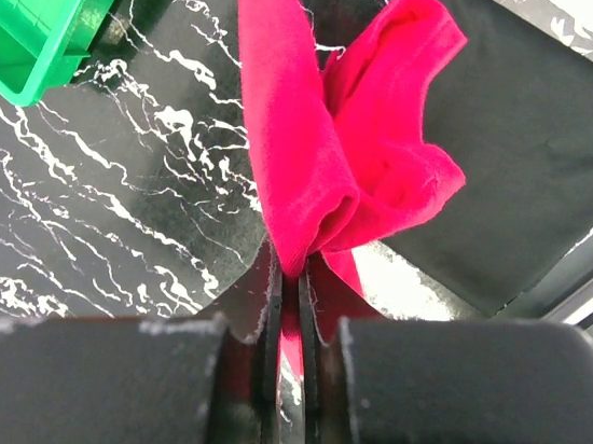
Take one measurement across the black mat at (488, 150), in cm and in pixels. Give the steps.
Real size ≈ 20.7 cm
Opposite edges: (416, 265), (557, 42)
Size in pixels = sqrt((557 - 416)^2 + (265 - 42)^2) = 264 px
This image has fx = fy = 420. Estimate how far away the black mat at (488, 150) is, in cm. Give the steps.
Distance from the camera = focal length * real size / size in pixels = 420 * 20.7 / 264 = 32.9 cm
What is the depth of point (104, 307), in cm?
50.4
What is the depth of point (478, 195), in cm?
34.0
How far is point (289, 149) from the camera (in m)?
0.13
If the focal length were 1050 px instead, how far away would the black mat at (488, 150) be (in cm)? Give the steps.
Distance from the camera = focal length * real size / size in pixels = 1050 * 20.7 / 264 = 82.3 cm
